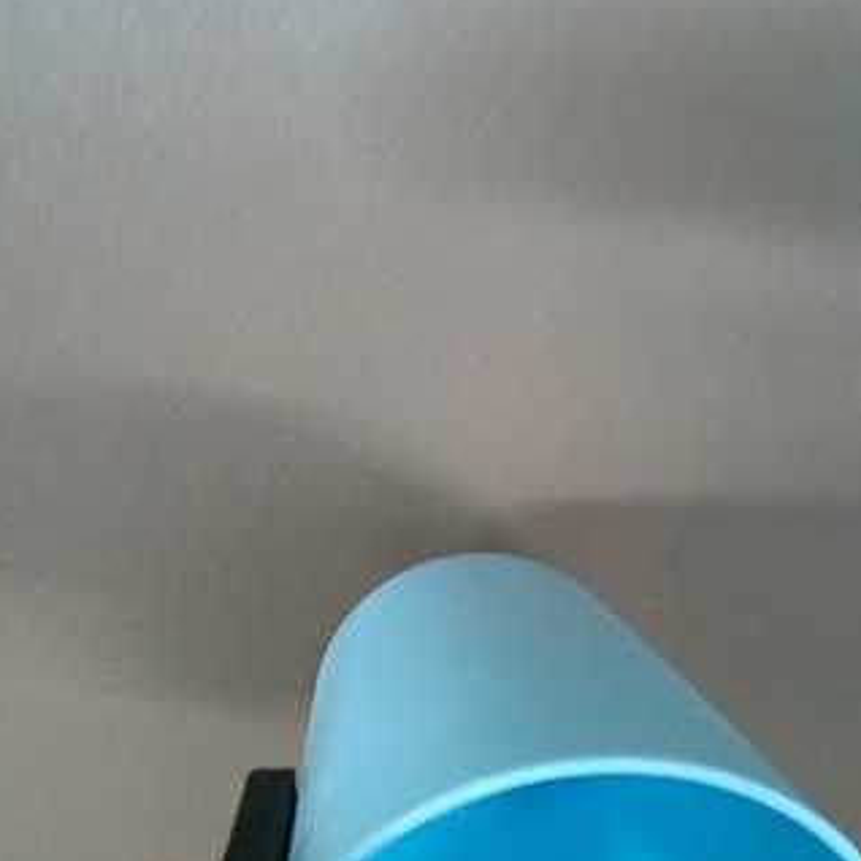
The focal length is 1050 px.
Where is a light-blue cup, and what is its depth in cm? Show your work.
Location: (507, 754)
Endpoints: (295, 832), (837, 830)
Span in the image = sqrt((837 - 295)^2 + (832 - 830)^2) = 542 px
Physical span ≈ 6.4 cm
Distance from the camera = focal length * physical span / span in the image = 1050 * 6.4 / 542 = 12.4 cm
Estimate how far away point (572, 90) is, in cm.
18.1
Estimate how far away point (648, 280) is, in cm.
19.2
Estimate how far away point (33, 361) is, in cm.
21.9
